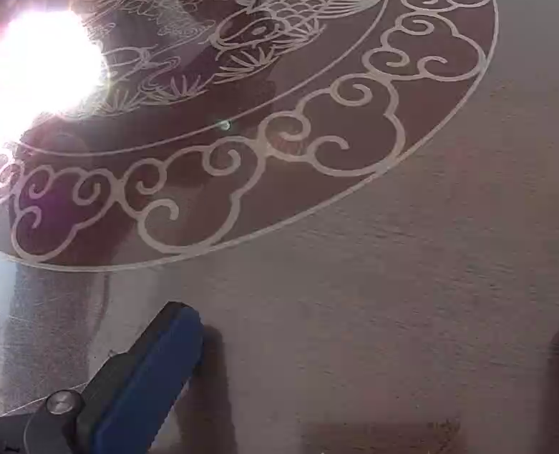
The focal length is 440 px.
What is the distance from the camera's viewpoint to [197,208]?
14.8cm

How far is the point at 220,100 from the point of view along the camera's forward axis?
0.174 m

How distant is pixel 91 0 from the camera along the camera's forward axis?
0.844 feet

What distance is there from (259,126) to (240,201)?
3.4 cm

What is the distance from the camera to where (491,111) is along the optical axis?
146 mm

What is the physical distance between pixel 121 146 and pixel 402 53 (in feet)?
0.407

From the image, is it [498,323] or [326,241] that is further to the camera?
[326,241]

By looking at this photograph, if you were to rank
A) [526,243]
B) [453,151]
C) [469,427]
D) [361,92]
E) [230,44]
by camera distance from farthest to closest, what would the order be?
[230,44], [361,92], [453,151], [526,243], [469,427]

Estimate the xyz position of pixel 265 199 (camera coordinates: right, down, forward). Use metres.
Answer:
(-0.005, -0.009, 0.145)

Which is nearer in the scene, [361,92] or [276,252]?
[276,252]

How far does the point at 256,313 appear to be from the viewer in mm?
126

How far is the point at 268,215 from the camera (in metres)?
0.142

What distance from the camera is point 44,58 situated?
229 mm

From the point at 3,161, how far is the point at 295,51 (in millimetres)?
153

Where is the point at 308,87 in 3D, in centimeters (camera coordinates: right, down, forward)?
(1.0, -5.5, 16.9)

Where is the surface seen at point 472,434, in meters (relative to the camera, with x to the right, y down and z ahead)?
(0.046, 0.055, 0.096)

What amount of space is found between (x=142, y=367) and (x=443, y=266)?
0.086 metres

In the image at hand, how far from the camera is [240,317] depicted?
4.97 inches

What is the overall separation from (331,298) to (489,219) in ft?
0.179

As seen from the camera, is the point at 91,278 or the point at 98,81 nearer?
the point at 91,278

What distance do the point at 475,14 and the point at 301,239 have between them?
0.142 metres

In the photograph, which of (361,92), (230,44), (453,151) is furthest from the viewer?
(230,44)

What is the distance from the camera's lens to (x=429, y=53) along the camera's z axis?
16.8 centimetres
